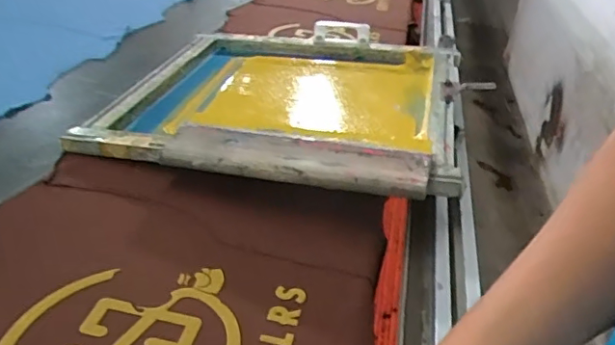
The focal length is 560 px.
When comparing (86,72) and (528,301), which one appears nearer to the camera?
(528,301)

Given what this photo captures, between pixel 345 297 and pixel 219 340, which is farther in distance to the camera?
pixel 345 297

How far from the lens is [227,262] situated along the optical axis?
0.65 meters

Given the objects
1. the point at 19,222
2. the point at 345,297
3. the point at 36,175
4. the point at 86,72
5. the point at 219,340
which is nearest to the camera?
the point at 219,340

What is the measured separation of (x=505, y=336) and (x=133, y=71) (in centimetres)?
95.6

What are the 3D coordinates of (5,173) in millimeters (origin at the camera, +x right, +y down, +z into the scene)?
(-426, 2, 785)

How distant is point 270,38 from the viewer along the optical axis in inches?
48.15

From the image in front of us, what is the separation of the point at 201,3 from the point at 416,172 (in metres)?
1.00

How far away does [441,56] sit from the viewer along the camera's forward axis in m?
1.16

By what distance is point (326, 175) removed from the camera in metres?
0.70

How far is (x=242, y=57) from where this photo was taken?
1.16 meters

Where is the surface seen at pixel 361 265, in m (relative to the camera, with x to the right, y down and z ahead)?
(0.065, 0.111, 0.663)

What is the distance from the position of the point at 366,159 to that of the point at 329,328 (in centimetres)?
23.2

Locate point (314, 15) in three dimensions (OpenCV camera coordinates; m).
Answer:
(0.021, -0.462, 1.640)

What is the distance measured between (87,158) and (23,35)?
84.1 centimetres

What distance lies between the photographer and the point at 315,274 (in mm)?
649

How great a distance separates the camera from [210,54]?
114.7cm

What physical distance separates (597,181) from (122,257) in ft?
1.69

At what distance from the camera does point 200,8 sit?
57.09 inches

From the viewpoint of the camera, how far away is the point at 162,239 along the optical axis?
26.47 inches

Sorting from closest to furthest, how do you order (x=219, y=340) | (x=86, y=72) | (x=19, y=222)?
1. (x=219, y=340)
2. (x=19, y=222)
3. (x=86, y=72)

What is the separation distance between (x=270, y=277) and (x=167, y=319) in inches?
4.99
